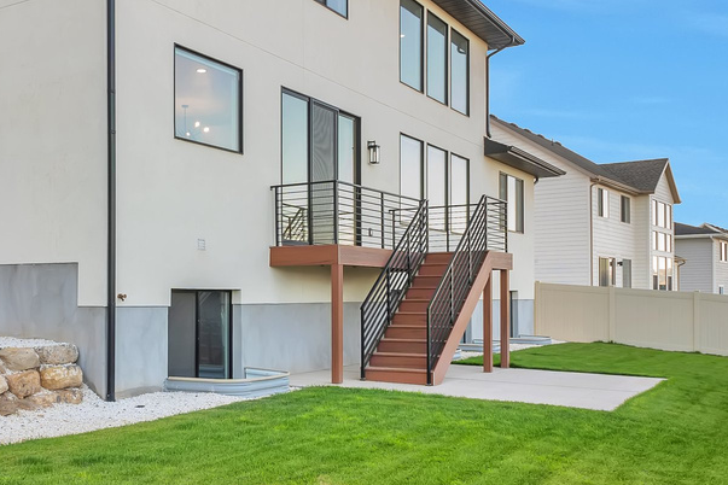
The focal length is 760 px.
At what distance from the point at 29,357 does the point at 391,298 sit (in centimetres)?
663

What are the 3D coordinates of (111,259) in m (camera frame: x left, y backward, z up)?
(3.09, -9.06, -0.21)

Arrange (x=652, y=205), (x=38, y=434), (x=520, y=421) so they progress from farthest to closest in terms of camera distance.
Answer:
1. (x=652, y=205)
2. (x=520, y=421)
3. (x=38, y=434)

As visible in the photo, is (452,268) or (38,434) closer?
(38,434)

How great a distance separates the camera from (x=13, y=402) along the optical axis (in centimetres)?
811

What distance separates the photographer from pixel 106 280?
913 cm

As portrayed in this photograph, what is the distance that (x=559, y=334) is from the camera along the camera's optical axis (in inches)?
976

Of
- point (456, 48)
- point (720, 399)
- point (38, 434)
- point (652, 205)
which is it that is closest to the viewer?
point (38, 434)

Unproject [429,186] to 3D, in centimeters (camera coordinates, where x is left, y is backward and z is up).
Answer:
(-140, -1730, 122)

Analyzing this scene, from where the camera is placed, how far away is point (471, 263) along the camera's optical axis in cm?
1387

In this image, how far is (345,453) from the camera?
6431 mm

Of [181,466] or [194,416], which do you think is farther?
[194,416]

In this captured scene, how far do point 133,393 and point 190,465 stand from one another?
4057mm

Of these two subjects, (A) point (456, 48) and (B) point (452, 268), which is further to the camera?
(A) point (456, 48)

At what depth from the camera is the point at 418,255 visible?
46.2 ft

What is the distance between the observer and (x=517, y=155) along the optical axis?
21.2 meters

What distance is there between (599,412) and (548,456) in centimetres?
277

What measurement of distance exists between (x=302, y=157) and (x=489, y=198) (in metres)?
6.46

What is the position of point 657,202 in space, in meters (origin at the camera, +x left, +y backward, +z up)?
(-13.36, -37.27, 1.77)

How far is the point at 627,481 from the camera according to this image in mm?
6043

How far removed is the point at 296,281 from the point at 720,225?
47.5m

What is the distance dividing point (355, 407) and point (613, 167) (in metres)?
32.7

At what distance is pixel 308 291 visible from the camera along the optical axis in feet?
43.0
